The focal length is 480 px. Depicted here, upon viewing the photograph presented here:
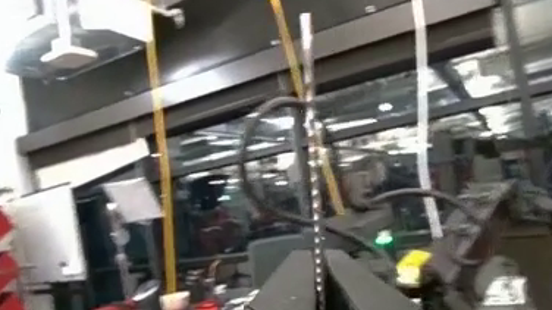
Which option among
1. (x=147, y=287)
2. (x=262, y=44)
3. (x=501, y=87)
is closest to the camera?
(x=147, y=287)

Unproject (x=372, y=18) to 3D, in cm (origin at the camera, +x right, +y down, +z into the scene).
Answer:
(66.9, -95.3, 343.2)

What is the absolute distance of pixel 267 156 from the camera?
4001mm

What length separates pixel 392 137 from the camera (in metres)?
3.51

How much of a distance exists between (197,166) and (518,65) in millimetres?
2662

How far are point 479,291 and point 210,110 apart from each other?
11.981 feet

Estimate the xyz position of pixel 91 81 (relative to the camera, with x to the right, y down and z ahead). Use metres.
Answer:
(-1.698, -0.670, 4.356)

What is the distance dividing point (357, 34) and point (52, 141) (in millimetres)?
2972

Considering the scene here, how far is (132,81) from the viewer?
421.1cm

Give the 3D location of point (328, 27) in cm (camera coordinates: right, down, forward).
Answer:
(37.5, -92.8, 356.2)

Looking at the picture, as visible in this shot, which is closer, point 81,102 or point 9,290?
point 9,290

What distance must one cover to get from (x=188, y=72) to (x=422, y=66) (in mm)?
1858

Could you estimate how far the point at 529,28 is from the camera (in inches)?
129.14

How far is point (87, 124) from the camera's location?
14.202ft

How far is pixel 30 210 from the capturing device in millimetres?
4002

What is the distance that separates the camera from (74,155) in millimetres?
4406

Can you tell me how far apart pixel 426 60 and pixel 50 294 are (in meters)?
3.82

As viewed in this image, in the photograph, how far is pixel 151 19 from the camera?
13.705ft

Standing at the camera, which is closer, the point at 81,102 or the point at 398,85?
the point at 398,85

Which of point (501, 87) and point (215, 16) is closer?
point (501, 87)

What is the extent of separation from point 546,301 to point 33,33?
13.160 feet

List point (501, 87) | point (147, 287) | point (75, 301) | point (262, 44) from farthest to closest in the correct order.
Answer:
point (75, 301), point (262, 44), point (501, 87), point (147, 287)

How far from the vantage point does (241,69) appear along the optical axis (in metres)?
3.82
